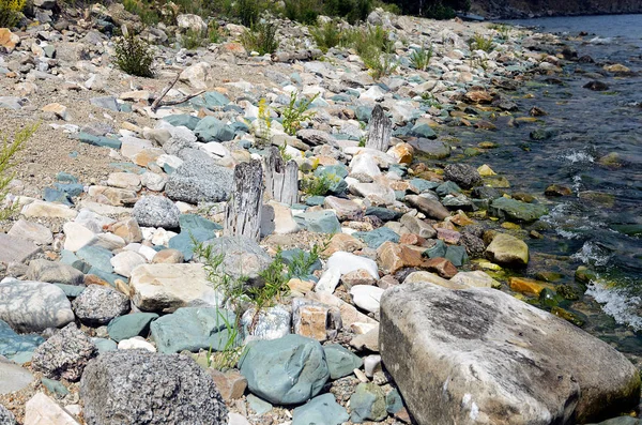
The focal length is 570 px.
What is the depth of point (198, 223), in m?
4.613
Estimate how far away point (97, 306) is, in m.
3.205
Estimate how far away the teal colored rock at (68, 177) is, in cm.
491.4
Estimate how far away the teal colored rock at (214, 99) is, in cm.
816.4
